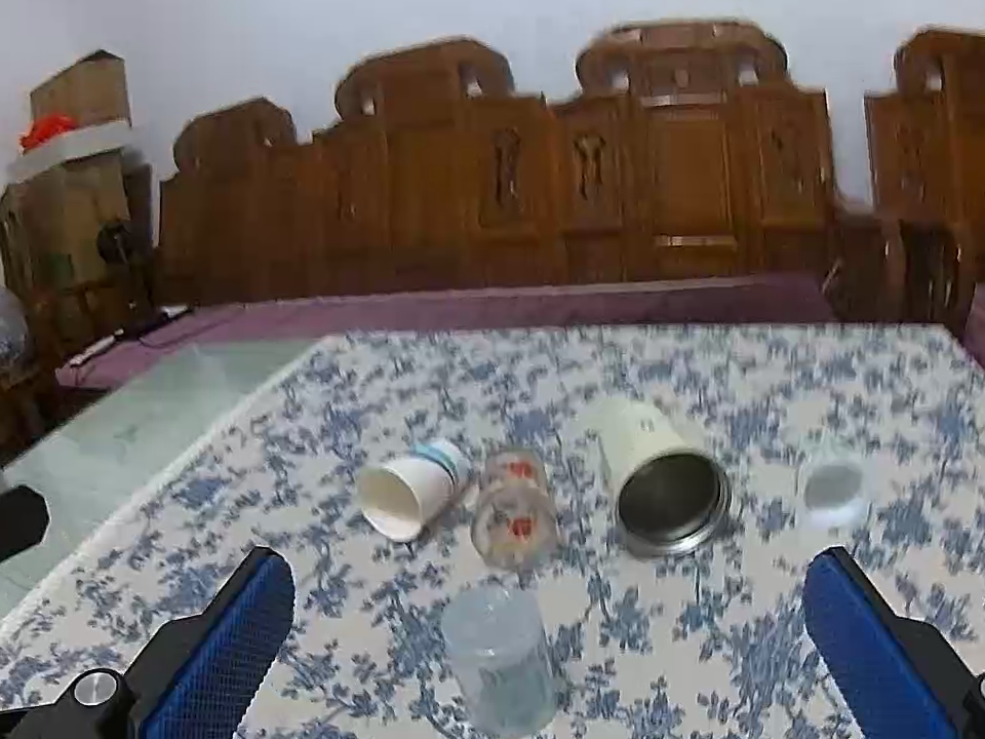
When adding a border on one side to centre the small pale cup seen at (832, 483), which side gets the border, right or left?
Right
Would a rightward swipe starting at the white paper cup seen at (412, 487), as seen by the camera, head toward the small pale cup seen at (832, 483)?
Yes
